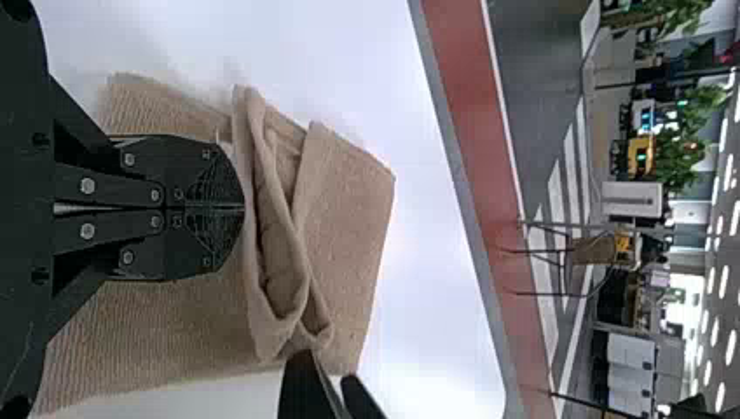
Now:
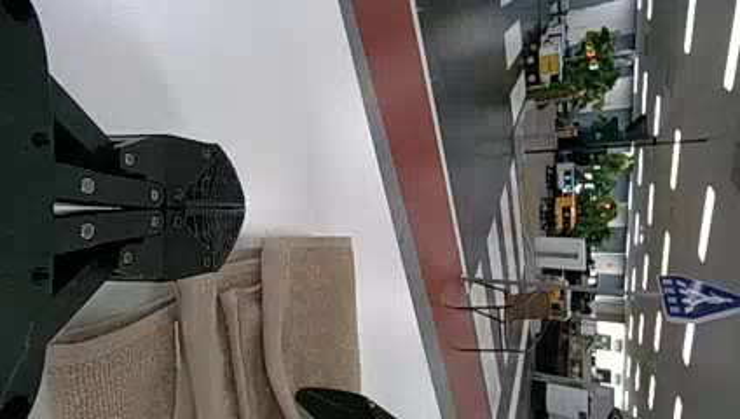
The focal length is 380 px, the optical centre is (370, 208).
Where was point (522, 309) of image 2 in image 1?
[585, 253]
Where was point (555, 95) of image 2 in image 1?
[636, 19]
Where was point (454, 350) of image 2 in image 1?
[510, 294]
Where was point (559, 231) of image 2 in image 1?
[631, 176]
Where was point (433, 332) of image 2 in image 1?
[488, 275]
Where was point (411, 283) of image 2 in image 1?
[465, 225]
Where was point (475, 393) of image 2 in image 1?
[531, 338]
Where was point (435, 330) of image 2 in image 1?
[490, 273]
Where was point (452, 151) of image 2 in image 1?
[512, 87]
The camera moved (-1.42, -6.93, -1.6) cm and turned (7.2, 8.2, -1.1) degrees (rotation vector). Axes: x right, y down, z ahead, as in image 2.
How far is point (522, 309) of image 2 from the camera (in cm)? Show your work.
In image 1: (585, 253)
Lens distortion: small
Corrected for the turn = (585, 253) rotated by (-7.2, -8.2, 1.1) degrees = (521, 301)
Disparity in y = 301 − 309 = -8 px, too small to triangulate
Depth by eye ≈ 346.9 cm
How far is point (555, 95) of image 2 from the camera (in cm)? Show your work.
In image 1: (636, 19)
Lens distortion: small
Corrected for the turn = (636, 19) rotated by (-7.2, -8.2, 1.1) degrees = (554, 92)
Disparity in y = 92 − 95 = -3 px, too small to triangulate
Depth by eye ≈ 800.5 cm
